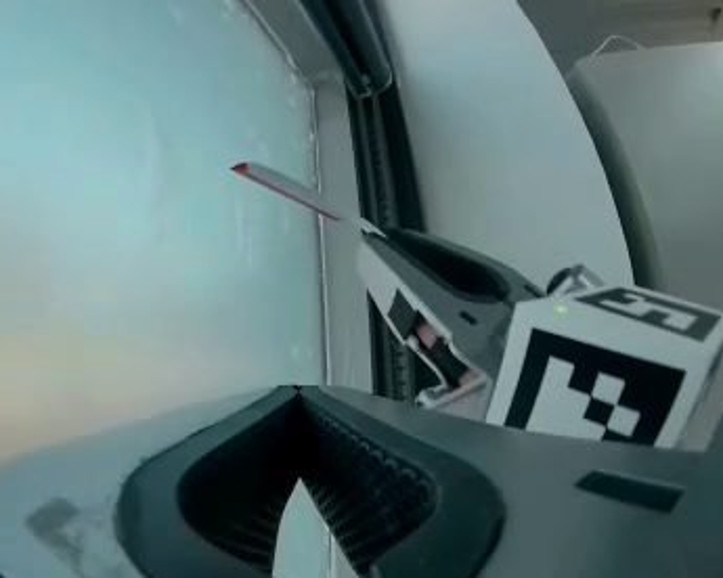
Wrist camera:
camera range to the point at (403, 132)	0.399 m
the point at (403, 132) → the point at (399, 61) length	0.185 m
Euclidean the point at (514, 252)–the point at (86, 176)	0.428 m
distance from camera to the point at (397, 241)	0.226 m
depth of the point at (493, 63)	0.415 m
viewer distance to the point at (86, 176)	0.105 m
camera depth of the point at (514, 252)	0.392 m
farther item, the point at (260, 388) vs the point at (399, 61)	The point at (399, 61)
